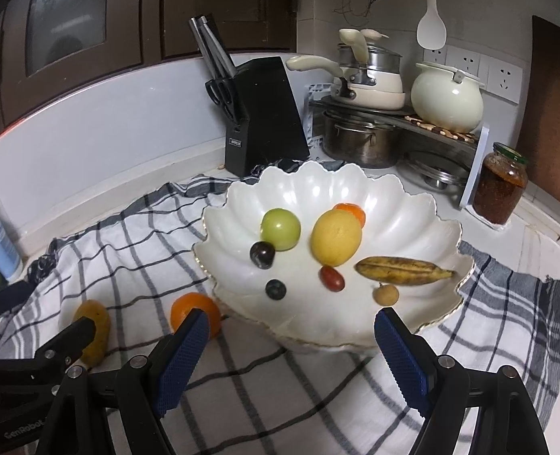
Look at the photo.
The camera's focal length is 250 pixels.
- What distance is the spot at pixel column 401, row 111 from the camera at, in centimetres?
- Roughly 44.9 cm.
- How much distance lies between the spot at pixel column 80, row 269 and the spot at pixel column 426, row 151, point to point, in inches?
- Roughly 28.3 in.
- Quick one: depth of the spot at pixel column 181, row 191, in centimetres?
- Roughly 42.8 cm.
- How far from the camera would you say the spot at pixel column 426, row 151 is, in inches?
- Roughly 19.5 in.
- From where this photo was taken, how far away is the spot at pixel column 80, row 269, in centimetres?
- Roughly 27.6 cm.
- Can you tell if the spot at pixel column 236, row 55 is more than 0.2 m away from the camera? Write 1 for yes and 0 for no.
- 1
